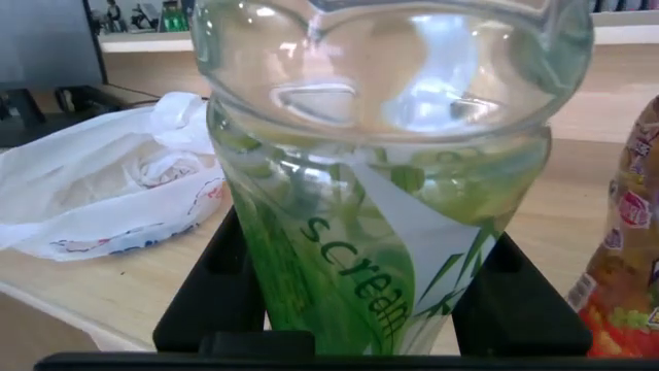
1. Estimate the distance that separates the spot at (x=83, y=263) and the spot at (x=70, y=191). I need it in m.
I'd say 0.184 metres.
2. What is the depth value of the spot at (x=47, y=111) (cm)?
I'd estimate 81.6 centimetres.
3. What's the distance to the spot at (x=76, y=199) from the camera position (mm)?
Estimated at 470 millimetres.
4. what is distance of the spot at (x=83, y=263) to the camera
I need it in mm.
Approximately 361 millimetres.
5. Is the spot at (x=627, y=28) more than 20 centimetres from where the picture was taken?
yes
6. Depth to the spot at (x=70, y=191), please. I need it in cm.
Somewhere near 48.5 centimetres.
